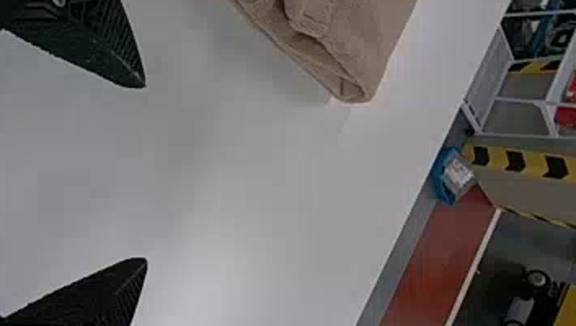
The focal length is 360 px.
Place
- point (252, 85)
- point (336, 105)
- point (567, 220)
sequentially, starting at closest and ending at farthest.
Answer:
point (252, 85) < point (336, 105) < point (567, 220)

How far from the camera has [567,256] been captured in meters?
4.297

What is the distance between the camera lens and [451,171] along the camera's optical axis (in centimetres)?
201.0

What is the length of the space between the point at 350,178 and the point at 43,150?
298mm

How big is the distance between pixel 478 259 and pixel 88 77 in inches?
120.61

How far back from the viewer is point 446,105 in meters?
0.511

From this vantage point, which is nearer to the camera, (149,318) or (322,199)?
(149,318)

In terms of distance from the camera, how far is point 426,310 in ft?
7.738

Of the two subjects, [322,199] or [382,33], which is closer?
[382,33]

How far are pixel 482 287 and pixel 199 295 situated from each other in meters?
3.171

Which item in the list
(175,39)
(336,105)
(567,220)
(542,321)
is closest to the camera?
(175,39)

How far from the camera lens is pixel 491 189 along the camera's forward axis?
2432 millimetres

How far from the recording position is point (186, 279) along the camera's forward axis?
307mm

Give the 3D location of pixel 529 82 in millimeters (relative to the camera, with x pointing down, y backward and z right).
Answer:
(-492, -2168, 1470)

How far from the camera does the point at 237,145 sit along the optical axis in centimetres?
31.4

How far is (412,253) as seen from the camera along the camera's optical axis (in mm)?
2122

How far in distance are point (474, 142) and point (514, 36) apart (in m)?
0.784

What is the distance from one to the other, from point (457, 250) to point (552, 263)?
7.753 ft

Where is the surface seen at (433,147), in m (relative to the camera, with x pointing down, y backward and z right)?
(-0.022, -0.509, 0.207)

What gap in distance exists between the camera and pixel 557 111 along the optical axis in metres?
1.747

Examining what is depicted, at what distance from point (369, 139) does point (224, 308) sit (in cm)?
24.6

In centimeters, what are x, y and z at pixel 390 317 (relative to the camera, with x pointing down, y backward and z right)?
(92.6, -210.3, 61.6)

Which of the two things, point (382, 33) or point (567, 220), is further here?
point (567, 220)
